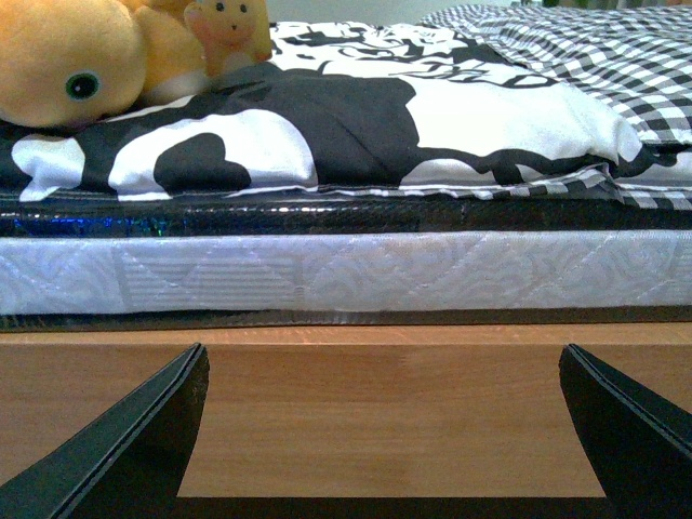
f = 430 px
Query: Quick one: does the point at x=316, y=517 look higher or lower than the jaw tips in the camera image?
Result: Lower
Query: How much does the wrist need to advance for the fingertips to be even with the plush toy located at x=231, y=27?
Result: About 0.275 m
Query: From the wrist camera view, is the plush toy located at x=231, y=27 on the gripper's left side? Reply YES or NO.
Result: YES
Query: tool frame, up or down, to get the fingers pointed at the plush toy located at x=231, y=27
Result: Up
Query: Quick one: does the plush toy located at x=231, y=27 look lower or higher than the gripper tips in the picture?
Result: Higher
